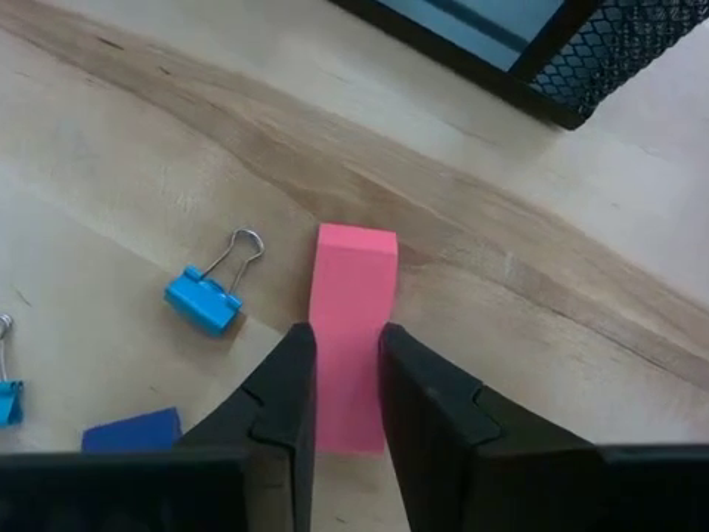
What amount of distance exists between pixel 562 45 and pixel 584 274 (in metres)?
0.055

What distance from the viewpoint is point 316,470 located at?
108mm

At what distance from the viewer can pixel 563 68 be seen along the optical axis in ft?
0.373

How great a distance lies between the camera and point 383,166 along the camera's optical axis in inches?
4.81

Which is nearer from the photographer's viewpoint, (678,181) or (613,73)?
(613,73)

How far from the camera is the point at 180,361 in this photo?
10.7 cm

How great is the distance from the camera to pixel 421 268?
12.0cm

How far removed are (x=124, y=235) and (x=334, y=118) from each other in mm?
59

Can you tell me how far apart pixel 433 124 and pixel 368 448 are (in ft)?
0.265

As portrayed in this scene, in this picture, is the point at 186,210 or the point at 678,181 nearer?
the point at 186,210

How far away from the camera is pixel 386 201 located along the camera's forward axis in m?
0.121

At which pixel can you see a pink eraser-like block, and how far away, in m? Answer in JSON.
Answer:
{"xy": [352, 333], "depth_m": 0.106}

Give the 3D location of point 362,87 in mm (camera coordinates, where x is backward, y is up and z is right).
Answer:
(-125, 46, 2)

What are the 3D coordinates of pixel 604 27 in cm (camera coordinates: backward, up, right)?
(-10.1, 4.8, 5.0)

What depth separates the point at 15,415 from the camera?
0.097m

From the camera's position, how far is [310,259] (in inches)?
4.55

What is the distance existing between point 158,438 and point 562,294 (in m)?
0.101
